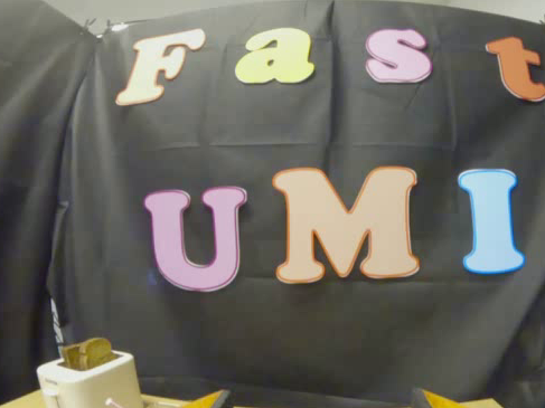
What is the distance between point x=472, y=76 and the white toaster @ x=91, y=391, measured point to point? around 129.2 cm
Nearer to camera: point x=497, y=164, or the white toaster @ x=91, y=391? the white toaster @ x=91, y=391
Quick one: depth of point x=331, y=36? around 105.6 cm
From where the camera stands, is point x=351, y=211 or point x=124, y=43 closer? point x=351, y=211
How far does point x=59, y=378 lie from the point of view of this shot? around 52.0 cm
